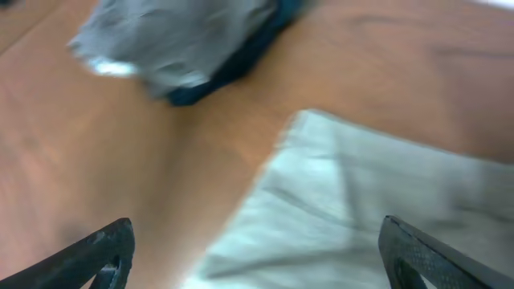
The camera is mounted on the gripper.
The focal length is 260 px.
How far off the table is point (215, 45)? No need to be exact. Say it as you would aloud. seven centimetres
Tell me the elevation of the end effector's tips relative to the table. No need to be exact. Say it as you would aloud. nineteen centimetres
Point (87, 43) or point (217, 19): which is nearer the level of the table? point (217, 19)
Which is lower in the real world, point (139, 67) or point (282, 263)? point (282, 263)
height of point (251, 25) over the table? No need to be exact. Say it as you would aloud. five centimetres
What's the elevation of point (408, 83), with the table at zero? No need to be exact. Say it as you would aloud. zero centimetres
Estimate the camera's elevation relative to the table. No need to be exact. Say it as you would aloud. twenty-eight centimetres
